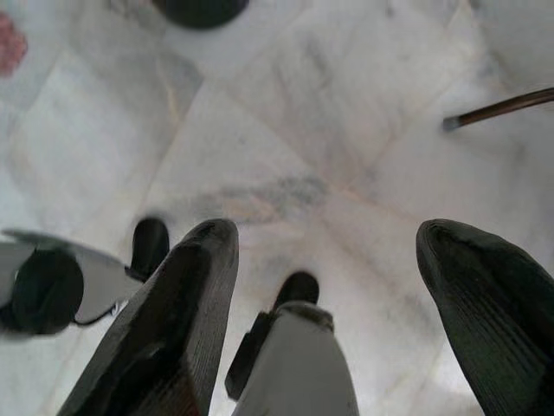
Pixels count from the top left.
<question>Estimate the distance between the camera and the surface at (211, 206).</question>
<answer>The depth is 69.0 cm.</answer>
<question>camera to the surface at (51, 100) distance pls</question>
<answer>It's roughly 73.3 cm from the lens.</answer>
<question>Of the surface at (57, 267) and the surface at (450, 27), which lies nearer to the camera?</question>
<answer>The surface at (57, 267) sits closer.</answer>
